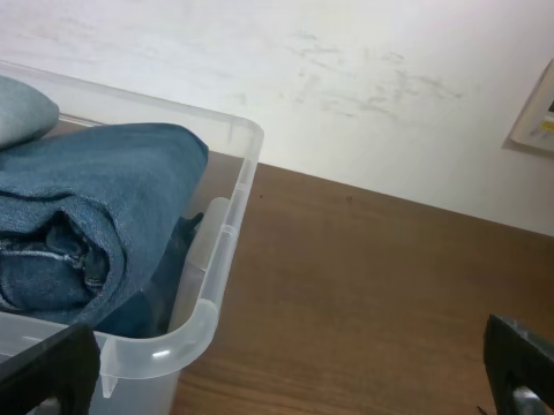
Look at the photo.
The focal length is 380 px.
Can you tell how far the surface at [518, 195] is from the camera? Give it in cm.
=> About 63.0 cm
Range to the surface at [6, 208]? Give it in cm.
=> About 16.6 cm
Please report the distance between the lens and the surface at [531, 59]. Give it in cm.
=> About 53.0 cm
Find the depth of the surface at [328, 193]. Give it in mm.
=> About 595 mm
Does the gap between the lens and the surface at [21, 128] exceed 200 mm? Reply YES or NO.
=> YES
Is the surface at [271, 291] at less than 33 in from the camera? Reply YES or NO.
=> YES
